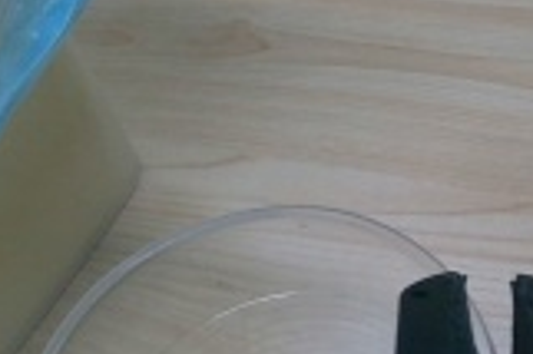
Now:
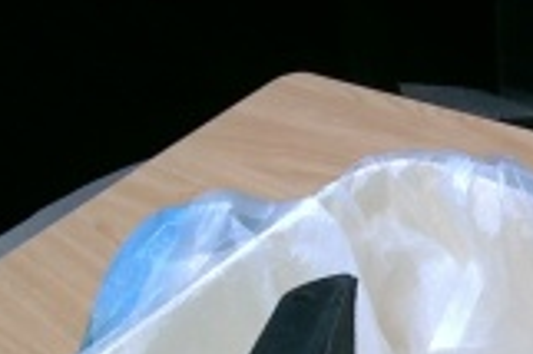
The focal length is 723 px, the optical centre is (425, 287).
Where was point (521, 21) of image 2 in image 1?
out of view
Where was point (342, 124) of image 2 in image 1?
out of view
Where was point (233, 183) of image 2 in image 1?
out of view
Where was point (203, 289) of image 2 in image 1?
out of view
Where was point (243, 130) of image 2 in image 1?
out of view
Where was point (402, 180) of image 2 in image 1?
out of view
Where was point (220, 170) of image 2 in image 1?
out of view
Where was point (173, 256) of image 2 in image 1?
out of view
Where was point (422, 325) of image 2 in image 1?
out of view
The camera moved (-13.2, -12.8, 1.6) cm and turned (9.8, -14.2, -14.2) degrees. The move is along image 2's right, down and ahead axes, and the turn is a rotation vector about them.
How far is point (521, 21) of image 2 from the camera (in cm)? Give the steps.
In image 1: out of view, so can't triangulate
Depth ≈ 149.6 cm
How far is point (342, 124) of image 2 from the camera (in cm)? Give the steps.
In image 1: out of view, so can't triangulate
Depth ≈ 57.3 cm
